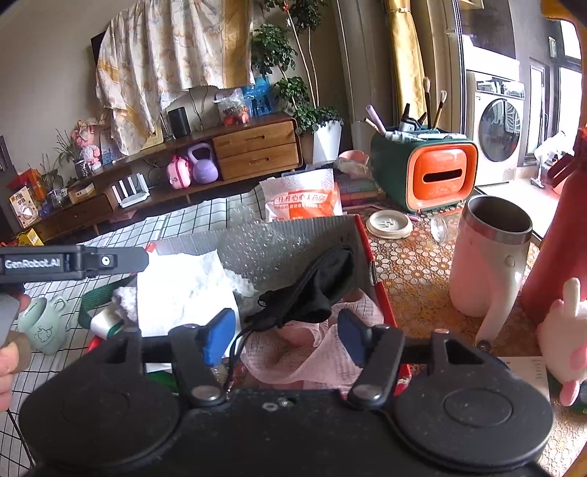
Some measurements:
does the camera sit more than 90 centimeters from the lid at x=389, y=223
No.
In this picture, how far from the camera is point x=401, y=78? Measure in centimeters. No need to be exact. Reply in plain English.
The distance between the lens and point x=401, y=78 is 118 centimeters.
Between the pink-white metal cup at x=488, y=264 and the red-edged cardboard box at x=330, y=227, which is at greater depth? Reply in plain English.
Between the pink-white metal cup at x=488, y=264 and the red-edged cardboard box at x=330, y=227, the more distant from the lens is the red-edged cardboard box.
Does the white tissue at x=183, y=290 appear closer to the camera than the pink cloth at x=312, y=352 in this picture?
No.
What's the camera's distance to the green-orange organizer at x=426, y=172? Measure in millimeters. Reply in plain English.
The green-orange organizer at x=426, y=172 lies at roughly 418 millimeters from the camera.
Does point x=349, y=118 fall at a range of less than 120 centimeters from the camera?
No.
